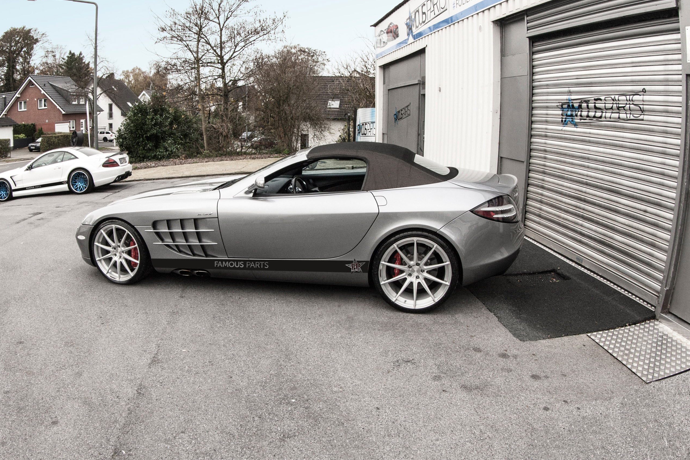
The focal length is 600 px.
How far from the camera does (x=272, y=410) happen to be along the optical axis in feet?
11.6

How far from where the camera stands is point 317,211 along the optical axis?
5268 millimetres

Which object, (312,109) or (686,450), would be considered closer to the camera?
(686,450)

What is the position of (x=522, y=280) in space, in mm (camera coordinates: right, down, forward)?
(1746, 502, 6001)

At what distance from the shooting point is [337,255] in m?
5.24

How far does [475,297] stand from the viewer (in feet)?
18.3

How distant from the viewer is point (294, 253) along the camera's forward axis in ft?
17.6

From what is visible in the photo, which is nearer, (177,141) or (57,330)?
(57,330)

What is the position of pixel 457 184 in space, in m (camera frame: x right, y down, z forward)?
(0.97, -0.39, 5.25)

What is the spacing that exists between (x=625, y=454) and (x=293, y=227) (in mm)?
3124

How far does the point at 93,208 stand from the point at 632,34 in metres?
9.96

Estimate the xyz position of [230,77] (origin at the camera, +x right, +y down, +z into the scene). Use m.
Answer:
(-5.37, -7.13, 28.05)

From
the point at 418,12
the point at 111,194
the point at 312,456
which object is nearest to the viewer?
the point at 312,456

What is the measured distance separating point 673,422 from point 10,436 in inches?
146

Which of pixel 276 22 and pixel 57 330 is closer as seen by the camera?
pixel 57 330

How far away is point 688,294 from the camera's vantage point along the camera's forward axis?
15.6 feet

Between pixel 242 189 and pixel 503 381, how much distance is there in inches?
116

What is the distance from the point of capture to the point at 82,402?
364 centimetres

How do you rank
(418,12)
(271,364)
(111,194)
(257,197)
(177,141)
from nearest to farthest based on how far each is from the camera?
(271,364) → (257,197) → (418,12) → (111,194) → (177,141)

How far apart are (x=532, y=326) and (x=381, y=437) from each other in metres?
2.08

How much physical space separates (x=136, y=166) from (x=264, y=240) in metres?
20.9

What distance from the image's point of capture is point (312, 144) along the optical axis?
33733 mm

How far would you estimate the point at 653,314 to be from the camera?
504 cm
